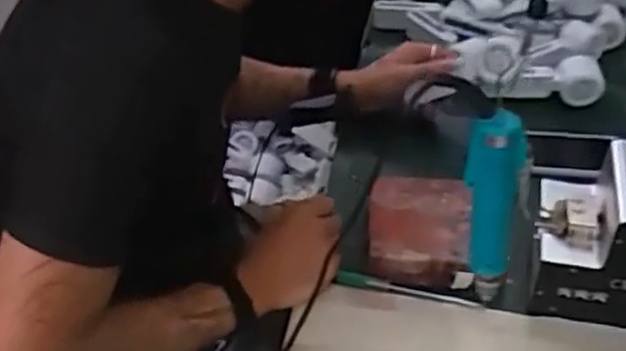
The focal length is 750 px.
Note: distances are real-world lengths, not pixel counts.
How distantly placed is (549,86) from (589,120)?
0.248 feet

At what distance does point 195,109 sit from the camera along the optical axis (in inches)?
25.24

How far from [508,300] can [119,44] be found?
476 mm

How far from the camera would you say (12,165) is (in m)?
0.706

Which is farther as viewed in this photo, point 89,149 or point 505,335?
point 505,335

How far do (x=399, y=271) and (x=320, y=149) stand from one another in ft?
2.268

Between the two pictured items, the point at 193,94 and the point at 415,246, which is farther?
the point at 415,246

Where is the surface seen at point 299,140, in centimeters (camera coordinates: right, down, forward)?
(-2.7, -6.8, 144.5)

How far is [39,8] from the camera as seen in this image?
0.636 metres

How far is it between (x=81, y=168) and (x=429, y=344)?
373 millimetres

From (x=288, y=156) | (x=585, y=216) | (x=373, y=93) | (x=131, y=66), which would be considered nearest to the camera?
(x=131, y=66)

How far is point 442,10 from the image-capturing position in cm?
108.2

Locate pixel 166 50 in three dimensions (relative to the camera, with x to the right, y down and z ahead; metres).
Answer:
(-0.121, -0.104, 0.618)

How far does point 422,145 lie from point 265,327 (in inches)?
13.77

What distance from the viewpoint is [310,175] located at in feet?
4.502

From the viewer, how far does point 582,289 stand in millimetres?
725

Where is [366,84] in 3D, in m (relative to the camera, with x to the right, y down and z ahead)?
(0.068, -0.116, 0.956)

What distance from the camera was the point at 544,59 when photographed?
1021mm

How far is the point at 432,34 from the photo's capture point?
1073 millimetres

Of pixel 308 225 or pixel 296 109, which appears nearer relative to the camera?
pixel 308 225

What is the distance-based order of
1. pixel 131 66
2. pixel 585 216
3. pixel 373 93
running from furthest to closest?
pixel 373 93 → pixel 585 216 → pixel 131 66

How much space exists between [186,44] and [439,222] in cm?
33.2

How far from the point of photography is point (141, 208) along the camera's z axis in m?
0.719
